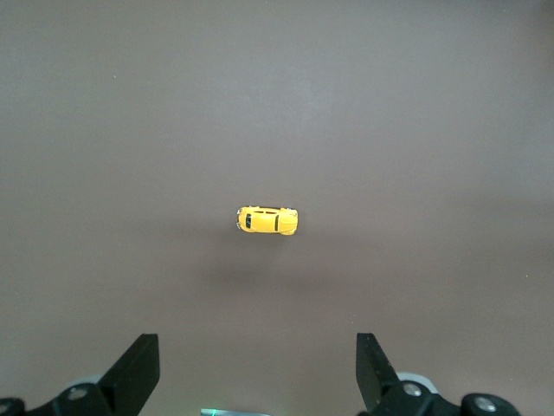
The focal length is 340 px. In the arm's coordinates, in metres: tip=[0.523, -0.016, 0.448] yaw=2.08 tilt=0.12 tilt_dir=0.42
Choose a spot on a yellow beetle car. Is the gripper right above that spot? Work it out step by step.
Yellow beetle car: pixel (253, 218)
Spot straight below the gripper: (276, 193)
Offset right in the picture ≈ -0.041 m
Offset up in the picture ≈ -0.039 m
Picture right, in the arm's axes = (cos(yaw), sin(yaw)) = (cos(2.08), sin(2.08)) = (-0.487, 0.873)
Picture up, in the arm's axes = (-sin(yaw), cos(yaw)) = (-0.873, -0.487)
Move = offset right × picture right + offset up × picture up = -0.041 × (-0.487, 0.873) + (-0.039) × (-0.873, -0.487) = (0.054, -0.017) m
New position = tip + move = (0.523, -0.016) + (0.054, -0.017) = (0.577, -0.033) m
Length of the move = √(0.054² + (-0.017)²) = 0.057 m
Lined up (within 0.02 m)? 0.057 ≥ 0.02, so no
